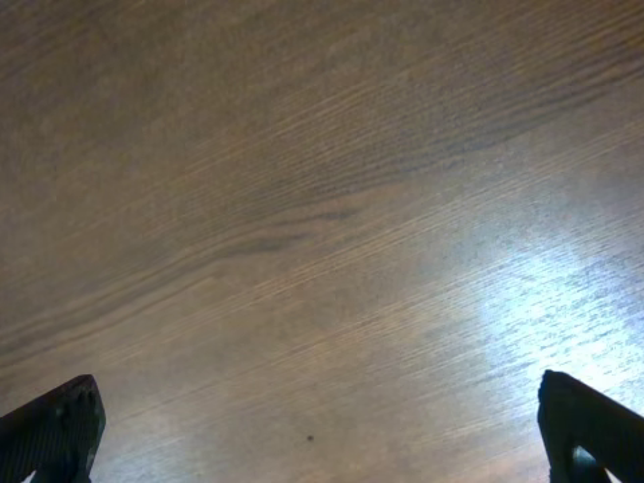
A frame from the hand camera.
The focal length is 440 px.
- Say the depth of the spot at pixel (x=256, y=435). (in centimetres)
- About 32.9 cm.
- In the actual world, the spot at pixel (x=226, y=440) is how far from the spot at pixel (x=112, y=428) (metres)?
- About 0.089 m.
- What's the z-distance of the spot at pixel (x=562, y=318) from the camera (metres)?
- About 0.300 m.
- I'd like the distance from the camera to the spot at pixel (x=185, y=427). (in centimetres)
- About 32.8 cm.
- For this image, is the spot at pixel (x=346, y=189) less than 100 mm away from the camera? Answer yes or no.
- No.
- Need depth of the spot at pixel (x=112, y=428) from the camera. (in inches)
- About 13.0 in.
